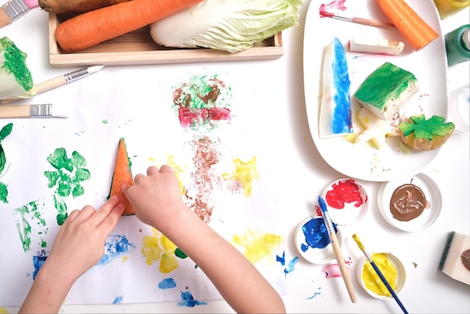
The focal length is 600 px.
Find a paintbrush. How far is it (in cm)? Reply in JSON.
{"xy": [8, 112], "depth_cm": 76.6}
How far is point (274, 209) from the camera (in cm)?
76.5
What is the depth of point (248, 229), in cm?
76.2
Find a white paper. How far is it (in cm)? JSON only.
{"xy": [97, 144], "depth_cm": 76.9}
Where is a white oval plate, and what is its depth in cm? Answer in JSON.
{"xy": [366, 65], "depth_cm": 78.0}
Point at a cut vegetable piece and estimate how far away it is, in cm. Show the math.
Location: (335, 94)
Edges: (335, 37), (335, 136)
Size in pixels = 136 - 37 = 99 px
True size: about 12.5 cm
Distance = focal length * true size / size in pixels = 600 * 12.5 / 99 = 75.8 cm
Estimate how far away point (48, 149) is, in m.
0.768
